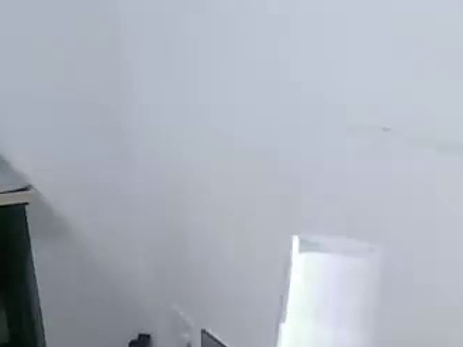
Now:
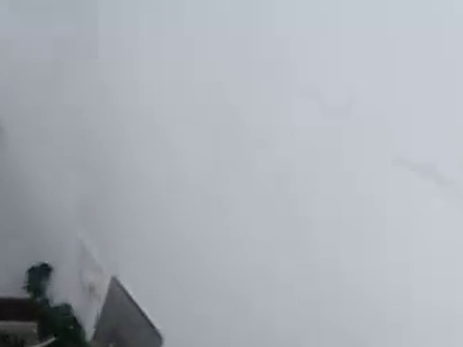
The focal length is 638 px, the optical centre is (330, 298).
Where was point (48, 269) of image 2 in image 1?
[146, 337]
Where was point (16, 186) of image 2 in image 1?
[96, 274]
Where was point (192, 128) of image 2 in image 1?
[231, 174]
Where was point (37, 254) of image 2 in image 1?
[133, 329]
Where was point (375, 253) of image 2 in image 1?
[435, 246]
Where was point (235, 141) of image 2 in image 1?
[273, 174]
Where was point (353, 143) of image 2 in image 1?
[383, 144]
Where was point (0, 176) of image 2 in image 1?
[80, 269]
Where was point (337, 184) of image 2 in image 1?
[379, 189]
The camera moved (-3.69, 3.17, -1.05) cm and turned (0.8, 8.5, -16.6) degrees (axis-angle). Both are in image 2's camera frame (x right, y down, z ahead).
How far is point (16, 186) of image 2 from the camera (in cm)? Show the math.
Match in image 1: (96, 274)
Lens distortion: small
With the camera's turn undone = (96, 274) rotated by (-0.8, -8.5, 16.6) degrees = (0, 197)
Shift in x = 0 − 16 = -16 px
Pixels from centre = 0 − 330 = -330 px
Depth = (focal length × move right − pixels from centre × move ahead) ÷ shift = (638 × (-3.69) − (-330) × (-1.05)) ÷ (-16) = (-2354.22 − 346.5) ÷ (-16) = -2700.72 ÷ (-16) = 168.8 cm
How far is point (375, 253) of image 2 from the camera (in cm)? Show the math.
Match in image 1: (435, 246)
Lens distortion: small
With the camera's turn undone = (435, 246) rotated by (-0.8, -8.5, 16.6) degrees = (350, 274)
Shift in x = 350 − 375 = -25 px
Pixels from centre = 350 − 330 = 20 px
Depth = (focal length × move right − pixels from centre × move ahead) ÷ shift = (638 × (-3.69) − 20 × (-1.05)) ÷ (-25) = (-2354.22 − (-21)) ÷ (-25) = -2333.22 ÷ (-25) = 93.3 cm
